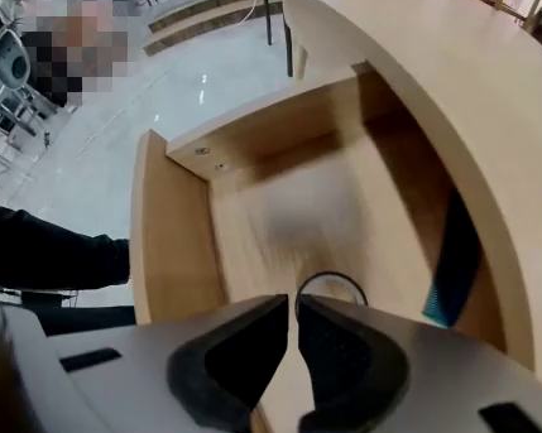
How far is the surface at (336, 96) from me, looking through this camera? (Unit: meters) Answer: Depth: 0.140 meters.
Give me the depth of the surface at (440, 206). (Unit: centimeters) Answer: 13.8 centimeters.
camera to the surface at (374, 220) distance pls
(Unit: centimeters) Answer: Close to 15.6 centimeters.
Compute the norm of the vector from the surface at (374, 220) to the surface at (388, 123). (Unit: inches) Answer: Approximately 4.2 inches.
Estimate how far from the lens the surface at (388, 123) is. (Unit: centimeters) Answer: I'd say 16.5 centimeters.
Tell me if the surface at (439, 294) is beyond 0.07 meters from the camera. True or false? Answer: True.
